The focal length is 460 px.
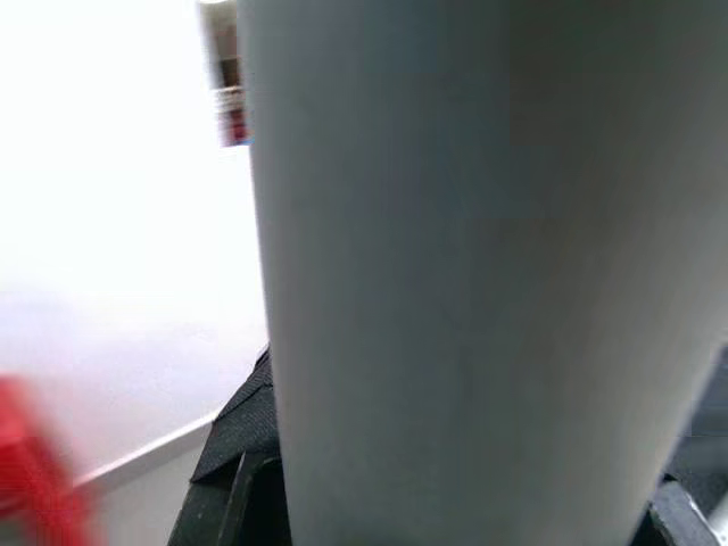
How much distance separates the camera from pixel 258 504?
63 mm

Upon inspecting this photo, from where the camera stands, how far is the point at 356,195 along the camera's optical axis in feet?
0.141

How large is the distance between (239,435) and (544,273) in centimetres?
5.2

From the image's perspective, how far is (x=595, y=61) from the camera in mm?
38

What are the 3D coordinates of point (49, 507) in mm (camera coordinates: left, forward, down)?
(581, 854, 444)

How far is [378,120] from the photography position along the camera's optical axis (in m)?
0.040

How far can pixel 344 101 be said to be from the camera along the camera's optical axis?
1.60 inches

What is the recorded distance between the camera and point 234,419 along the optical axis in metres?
0.075

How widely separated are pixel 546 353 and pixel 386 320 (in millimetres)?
16

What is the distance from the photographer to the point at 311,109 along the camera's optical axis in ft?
0.138

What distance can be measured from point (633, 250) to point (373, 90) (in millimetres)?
28

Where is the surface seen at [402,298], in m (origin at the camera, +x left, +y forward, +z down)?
(-0.004, 0.045, 0.003)

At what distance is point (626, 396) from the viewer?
4.8 cm

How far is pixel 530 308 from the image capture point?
0.044m

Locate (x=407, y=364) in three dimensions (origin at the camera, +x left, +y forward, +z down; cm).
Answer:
(-0.5, 4.8, 1.0)

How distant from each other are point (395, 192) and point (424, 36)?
0.043 feet

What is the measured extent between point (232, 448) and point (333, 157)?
4.9cm

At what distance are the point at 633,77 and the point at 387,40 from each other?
0.068 feet
